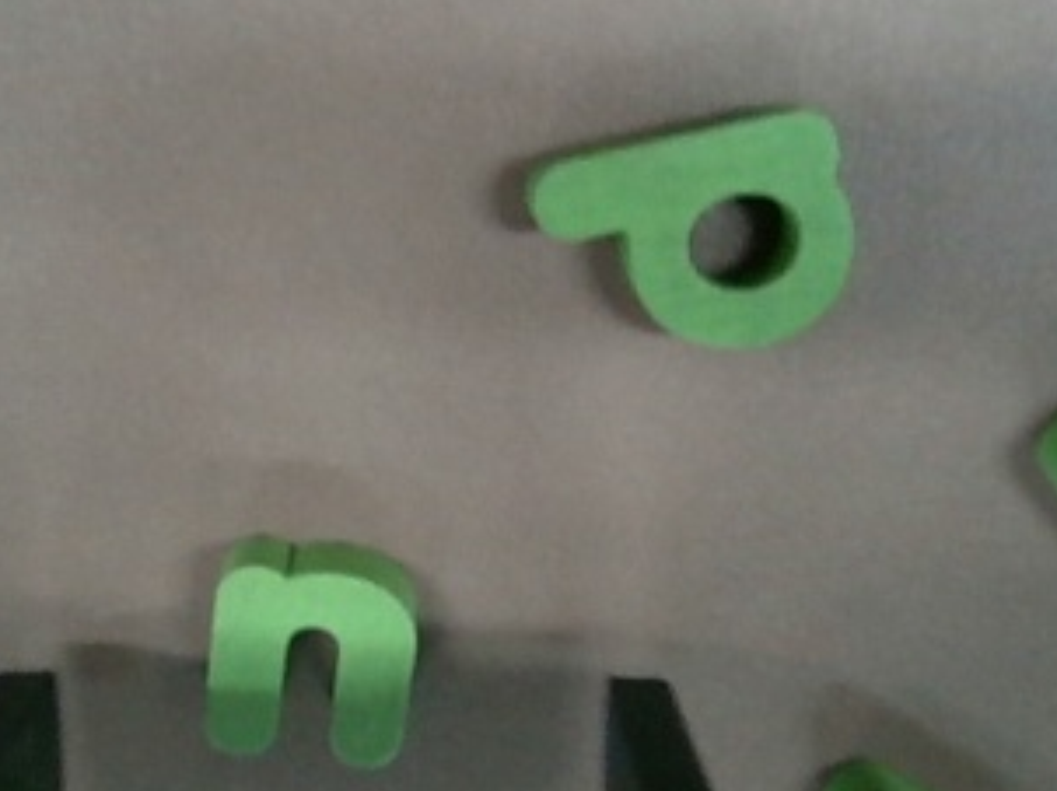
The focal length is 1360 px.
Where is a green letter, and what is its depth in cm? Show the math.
Position in the image: (281, 589)
Endpoints: (210, 640), (415, 662)
Span in the image = √((415 − 210)² + (662 − 640)²) = 206 px
Physical span ≈ 2.3 cm
Depth = focal length × physical span ÷ span in the image = 1360 × 2.3 ÷ 206 = 15.2 cm
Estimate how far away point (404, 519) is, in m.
0.158
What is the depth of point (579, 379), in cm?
15.4
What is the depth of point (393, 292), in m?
0.152
